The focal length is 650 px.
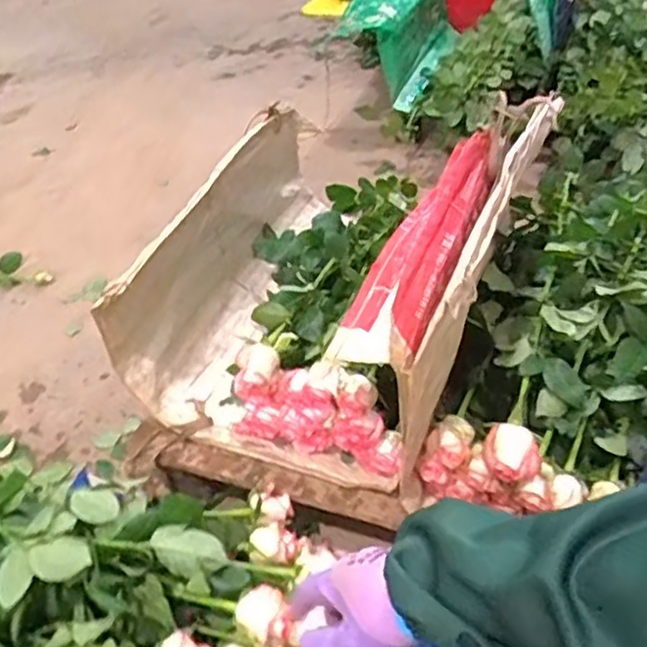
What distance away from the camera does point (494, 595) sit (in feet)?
1.24

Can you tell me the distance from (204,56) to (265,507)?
200.0 cm

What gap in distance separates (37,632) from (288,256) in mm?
603

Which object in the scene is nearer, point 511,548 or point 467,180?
point 511,548

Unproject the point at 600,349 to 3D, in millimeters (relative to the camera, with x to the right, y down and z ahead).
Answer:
(353, 33, 827)

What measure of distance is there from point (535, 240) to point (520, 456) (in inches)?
18.28

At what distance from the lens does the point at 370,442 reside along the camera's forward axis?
2.483 feet

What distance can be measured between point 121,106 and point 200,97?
0.974ft

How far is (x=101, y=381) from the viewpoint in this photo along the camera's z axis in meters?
1.12

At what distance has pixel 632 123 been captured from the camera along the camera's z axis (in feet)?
4.44

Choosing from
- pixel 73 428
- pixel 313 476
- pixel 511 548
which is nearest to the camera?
pixel 511 548

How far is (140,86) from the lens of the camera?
2.08m

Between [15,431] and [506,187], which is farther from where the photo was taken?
[15,431]

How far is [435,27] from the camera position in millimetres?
1915

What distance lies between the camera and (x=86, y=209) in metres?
1.69

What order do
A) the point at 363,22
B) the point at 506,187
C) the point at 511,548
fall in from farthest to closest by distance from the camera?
the point at 363,22, the point at 506,187, the point at 511,548

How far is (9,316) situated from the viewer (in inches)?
51.32

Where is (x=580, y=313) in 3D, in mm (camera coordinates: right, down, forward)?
(325, -12, 818)

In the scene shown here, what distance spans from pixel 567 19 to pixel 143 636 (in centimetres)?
155.0

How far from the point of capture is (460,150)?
2.817 ft

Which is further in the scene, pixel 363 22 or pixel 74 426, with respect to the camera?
pixel 363 22

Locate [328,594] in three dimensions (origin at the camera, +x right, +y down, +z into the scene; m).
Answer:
(0.004, 0.200, 0.478)

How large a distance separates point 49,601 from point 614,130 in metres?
1.31
